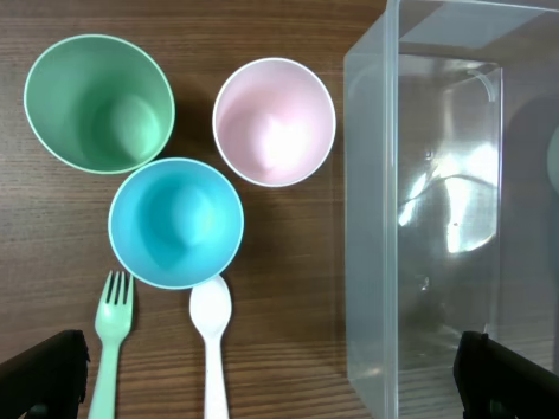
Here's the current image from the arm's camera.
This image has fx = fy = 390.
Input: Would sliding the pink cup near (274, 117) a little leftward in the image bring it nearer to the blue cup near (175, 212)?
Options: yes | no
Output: yes
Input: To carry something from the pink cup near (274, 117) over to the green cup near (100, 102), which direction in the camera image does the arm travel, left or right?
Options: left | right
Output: left
